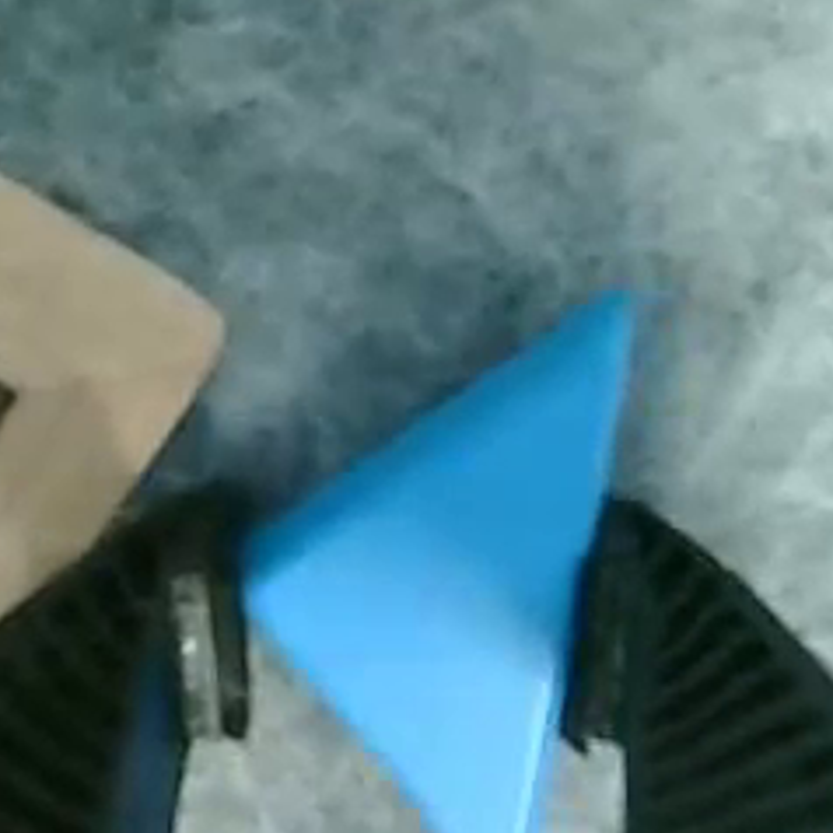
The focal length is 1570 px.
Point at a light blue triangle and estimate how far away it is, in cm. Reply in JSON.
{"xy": [435, 547], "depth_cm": 11.0}
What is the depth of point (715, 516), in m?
0.120
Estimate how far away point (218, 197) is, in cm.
11.1
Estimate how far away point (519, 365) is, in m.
0.112
